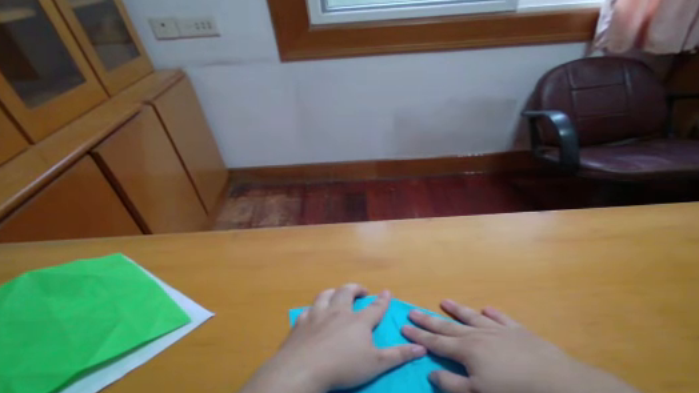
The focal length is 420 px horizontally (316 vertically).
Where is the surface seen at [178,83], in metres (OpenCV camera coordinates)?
(-0.638, -0.563, 1.565)

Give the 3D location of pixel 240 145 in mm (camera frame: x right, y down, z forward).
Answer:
(-520, -320, 1987)

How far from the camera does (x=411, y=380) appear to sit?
36.9cm

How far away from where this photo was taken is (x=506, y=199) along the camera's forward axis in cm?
170.3

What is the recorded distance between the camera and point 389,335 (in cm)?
41.6

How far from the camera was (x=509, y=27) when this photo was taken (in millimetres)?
1542

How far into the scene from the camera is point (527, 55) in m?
1.603

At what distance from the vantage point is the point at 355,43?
1.594 metres

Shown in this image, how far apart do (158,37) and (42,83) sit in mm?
615

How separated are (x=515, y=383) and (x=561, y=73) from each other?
167.2cm

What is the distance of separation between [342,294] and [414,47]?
1.510 m

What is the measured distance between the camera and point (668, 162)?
126.5cm

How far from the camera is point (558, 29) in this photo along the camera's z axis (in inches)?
60.93

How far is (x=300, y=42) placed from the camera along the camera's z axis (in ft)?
5.153

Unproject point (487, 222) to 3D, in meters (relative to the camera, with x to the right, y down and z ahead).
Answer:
(0.185, 0.047, 0.560)

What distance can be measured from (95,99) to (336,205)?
101.8 centimetres
